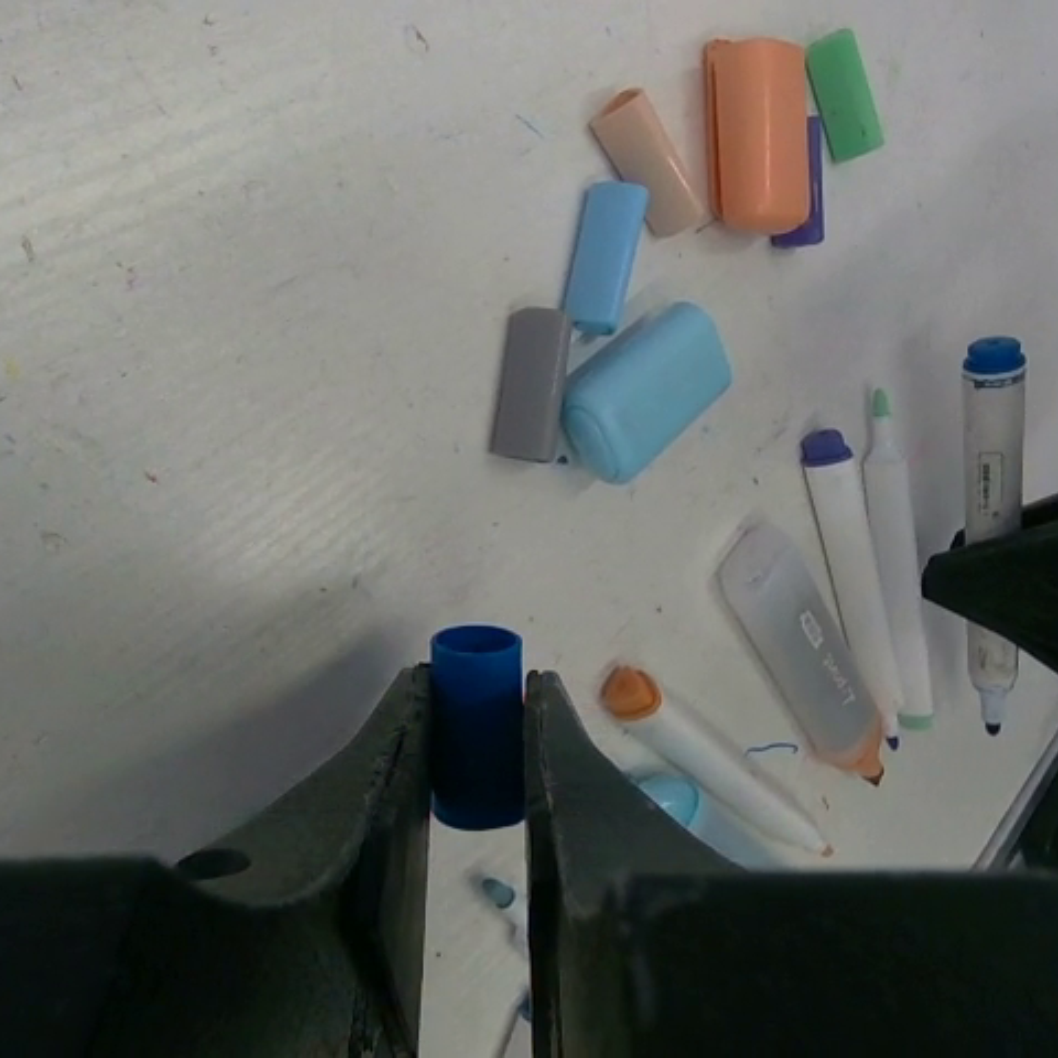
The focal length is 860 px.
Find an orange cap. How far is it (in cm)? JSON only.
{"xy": [633, 695], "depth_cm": 19.8}
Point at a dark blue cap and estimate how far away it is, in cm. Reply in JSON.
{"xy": [990, 353], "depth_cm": 23.1}
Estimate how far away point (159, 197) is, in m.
0.13
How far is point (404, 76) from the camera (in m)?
0.16
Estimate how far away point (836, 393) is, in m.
0.24
